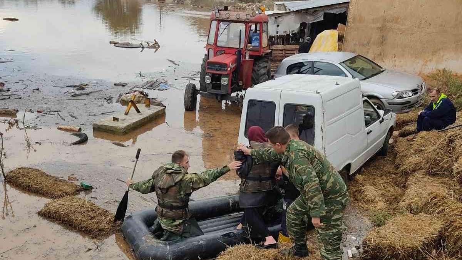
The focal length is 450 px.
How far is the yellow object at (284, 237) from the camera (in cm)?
573.8
